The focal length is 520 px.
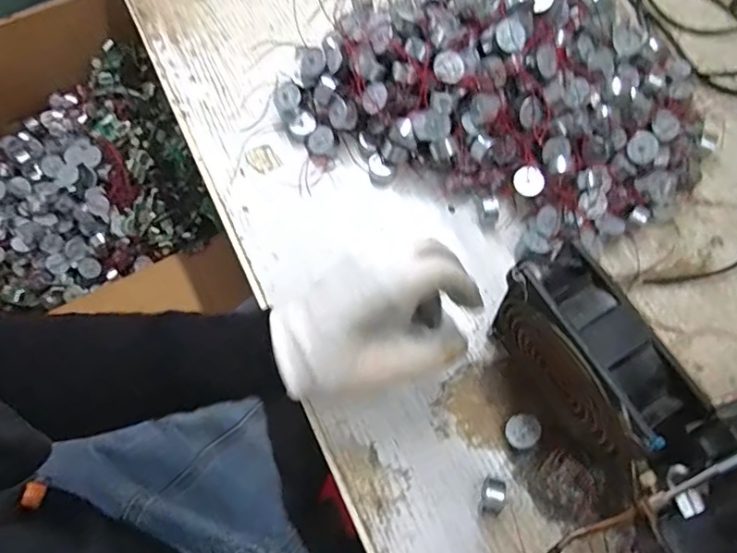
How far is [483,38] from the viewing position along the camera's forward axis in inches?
16.26

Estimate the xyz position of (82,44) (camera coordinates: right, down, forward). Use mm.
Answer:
(-328, -269, 642)

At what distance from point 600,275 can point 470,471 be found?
16.7 centimetres

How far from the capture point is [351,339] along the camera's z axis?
0.310m

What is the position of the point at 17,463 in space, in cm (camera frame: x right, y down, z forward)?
(-20.6, 11.1, 33.0)

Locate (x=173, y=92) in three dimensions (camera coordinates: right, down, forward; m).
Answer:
(-0.173, -0.165, 0.487)

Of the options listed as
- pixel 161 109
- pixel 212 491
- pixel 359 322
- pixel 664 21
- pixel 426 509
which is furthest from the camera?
pixel 161 109

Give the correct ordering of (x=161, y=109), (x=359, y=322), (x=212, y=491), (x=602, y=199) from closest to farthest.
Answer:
(x=359, y=322) → (x=602, y=199) → (x=212, y=491) → (x=161, y=109)

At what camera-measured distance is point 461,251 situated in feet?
1.387

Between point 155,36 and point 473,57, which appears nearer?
point 473,57

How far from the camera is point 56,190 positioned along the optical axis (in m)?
0.635

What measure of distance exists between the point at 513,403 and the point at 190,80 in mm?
398

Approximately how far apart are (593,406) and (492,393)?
0.313ft

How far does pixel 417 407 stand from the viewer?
37.4 cm

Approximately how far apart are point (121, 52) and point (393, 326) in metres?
0.518

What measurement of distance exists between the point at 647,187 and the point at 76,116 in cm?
62.9

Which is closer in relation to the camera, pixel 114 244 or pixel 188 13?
pixel 188 13

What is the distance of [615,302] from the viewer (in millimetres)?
275

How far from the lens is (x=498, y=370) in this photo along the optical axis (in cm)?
37.9

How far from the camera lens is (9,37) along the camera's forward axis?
60.0 cm

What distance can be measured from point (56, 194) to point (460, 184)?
48.0 centimetres

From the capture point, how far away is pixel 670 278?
0.397 m
